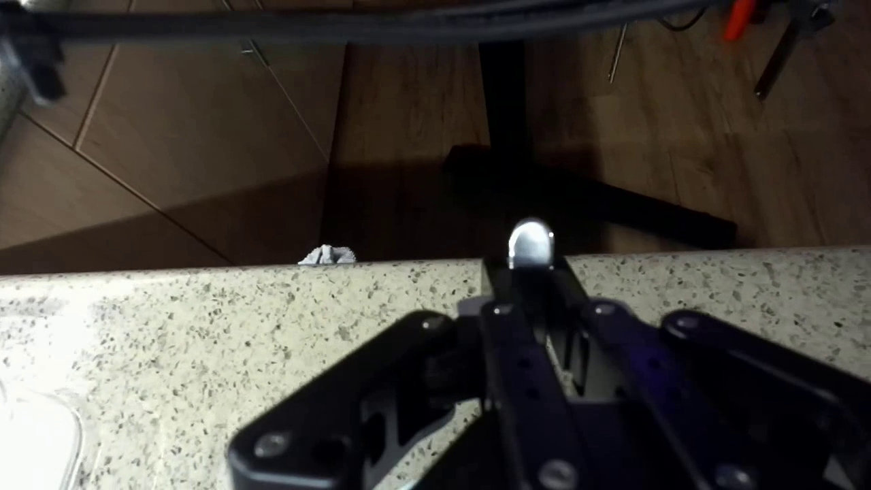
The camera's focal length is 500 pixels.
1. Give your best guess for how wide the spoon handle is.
0.014 meters
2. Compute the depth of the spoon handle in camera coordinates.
0.159 meters
